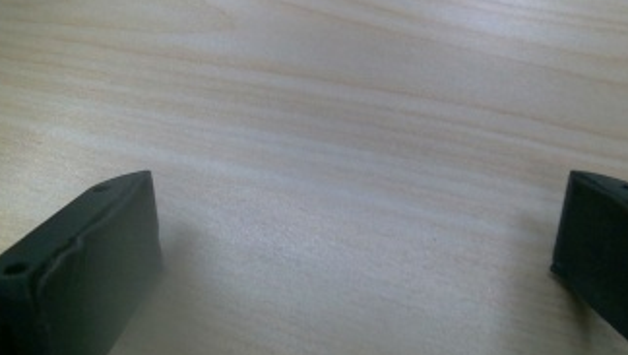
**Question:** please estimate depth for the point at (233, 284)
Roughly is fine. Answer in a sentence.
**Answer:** From the viewpoint of this photo, the point at (233, 284) is 10 cm away.

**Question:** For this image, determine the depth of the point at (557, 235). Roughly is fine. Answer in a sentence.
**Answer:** The z-distance from the camera to the point at (557, 235) is 10 cm.

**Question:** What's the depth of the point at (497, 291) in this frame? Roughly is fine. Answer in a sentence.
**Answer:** The point at (497, 291) is at a depth of 10 cm.

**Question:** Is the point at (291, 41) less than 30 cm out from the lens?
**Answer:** yes

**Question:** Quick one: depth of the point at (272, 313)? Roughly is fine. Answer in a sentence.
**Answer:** From the viewpoint of this photo, the point at (272, 313) is 10 cm away.

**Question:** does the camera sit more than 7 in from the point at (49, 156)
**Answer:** no

